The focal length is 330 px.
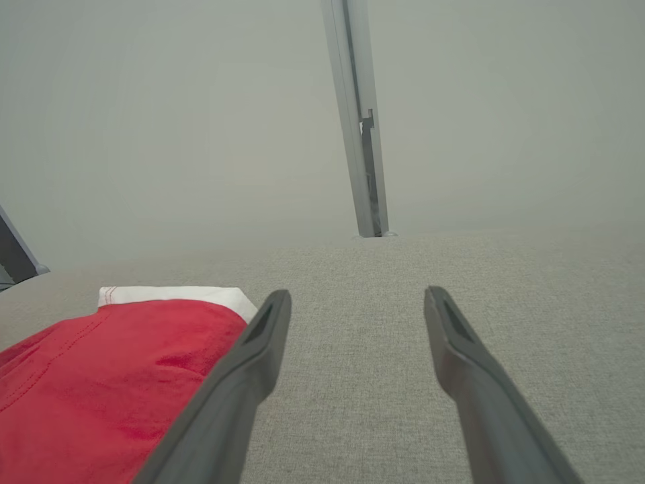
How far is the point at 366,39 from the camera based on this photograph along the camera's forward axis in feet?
1.988

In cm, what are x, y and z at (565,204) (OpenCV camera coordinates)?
(49.5, -7.9, 63.5)

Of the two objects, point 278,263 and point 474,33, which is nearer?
point 278,263

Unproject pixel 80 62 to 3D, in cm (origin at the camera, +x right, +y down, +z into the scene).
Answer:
(-49.1, -36.3, 72.7)

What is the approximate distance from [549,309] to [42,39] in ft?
3.277

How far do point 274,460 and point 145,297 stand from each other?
0.155 m

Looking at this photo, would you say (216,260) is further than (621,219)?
No

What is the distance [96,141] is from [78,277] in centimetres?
41.8

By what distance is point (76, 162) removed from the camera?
2.751ft

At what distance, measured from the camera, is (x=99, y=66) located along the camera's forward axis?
28.47 inches

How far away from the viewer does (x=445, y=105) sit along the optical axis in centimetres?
61.7

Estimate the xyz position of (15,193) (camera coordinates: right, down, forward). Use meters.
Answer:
(-0.804, -0.124, 0.921)

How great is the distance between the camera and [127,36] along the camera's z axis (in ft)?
2.247

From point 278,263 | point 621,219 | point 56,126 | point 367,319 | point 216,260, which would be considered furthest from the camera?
point 56,126

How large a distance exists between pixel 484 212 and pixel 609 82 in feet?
0.988

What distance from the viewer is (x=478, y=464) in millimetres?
59

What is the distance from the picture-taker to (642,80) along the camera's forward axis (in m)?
0.519

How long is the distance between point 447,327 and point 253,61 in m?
0.697

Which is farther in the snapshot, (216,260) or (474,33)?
(474,33)

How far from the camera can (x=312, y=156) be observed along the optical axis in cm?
71.4

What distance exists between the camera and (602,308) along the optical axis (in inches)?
9.47

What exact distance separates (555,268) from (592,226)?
13.4 cm

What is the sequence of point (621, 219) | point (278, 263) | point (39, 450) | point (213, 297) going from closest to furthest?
point (39, 450)
point (213, 297)
point (278, 263)
point (621, 219)
